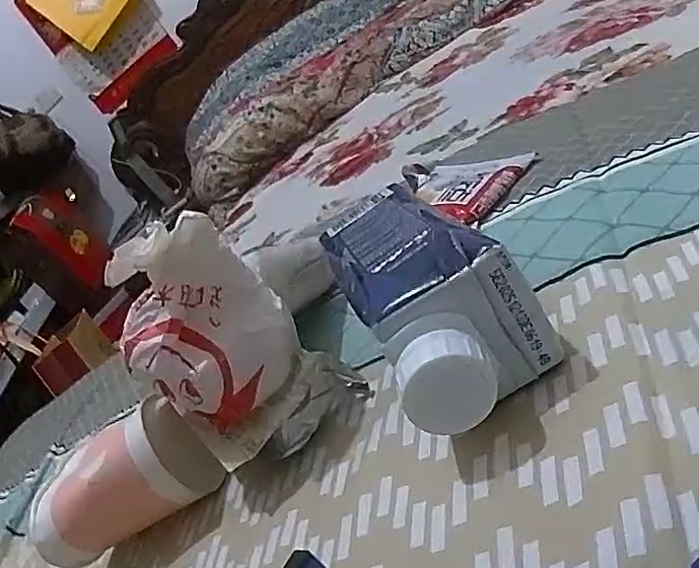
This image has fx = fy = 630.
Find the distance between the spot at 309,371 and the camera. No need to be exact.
24 cm

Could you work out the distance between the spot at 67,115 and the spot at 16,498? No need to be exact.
208 cm

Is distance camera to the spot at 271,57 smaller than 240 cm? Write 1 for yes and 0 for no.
1

